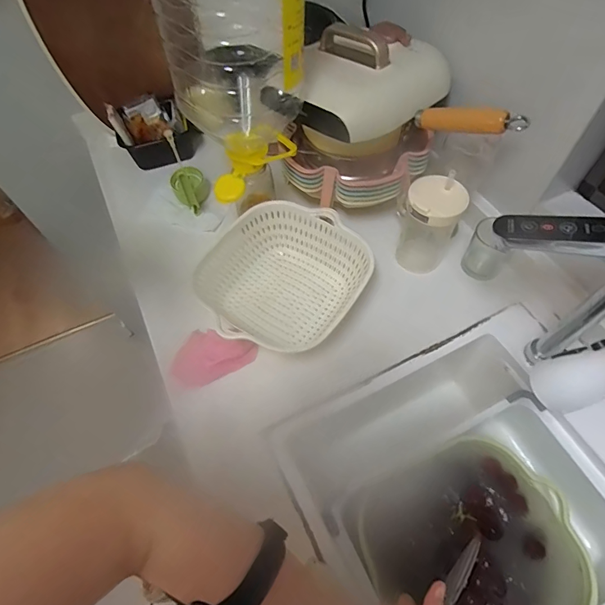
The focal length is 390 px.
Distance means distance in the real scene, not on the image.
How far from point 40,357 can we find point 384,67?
5.292 ft

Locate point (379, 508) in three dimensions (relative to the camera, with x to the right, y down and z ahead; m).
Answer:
(0.102, 0.273, 0.516)

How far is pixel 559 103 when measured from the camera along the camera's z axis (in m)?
0.70

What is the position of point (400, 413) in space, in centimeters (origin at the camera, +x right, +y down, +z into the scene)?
(17.6, 20.1, 70.4)

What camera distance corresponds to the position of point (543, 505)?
51.0 centimetres

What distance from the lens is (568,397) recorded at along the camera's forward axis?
1.172 ft

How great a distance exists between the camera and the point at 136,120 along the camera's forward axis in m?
0.77

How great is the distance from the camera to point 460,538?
0.48 m

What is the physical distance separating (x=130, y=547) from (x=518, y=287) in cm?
69.1

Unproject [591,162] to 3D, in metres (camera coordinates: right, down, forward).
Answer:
(0.406, -0.196, 0.546)

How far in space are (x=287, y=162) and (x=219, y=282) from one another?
0.22 metres

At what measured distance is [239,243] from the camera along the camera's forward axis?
0.62 m

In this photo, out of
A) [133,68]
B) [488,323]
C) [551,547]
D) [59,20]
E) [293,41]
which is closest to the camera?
[293,41]

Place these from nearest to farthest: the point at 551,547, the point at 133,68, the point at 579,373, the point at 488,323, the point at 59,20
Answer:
the point at 579,373 < the point at 551,547 < the point at 488,323 < the point at 59,20 < the point at 133,68

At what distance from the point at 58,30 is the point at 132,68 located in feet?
0.54

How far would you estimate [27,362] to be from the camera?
5.021 feet

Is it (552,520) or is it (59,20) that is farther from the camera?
(59,20)

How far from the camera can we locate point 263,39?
531 millimetres

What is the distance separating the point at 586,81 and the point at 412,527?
30.17 inches

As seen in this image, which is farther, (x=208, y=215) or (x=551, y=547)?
(x=208, y=215)

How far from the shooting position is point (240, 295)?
642 millimetres

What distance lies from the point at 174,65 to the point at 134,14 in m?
0.44
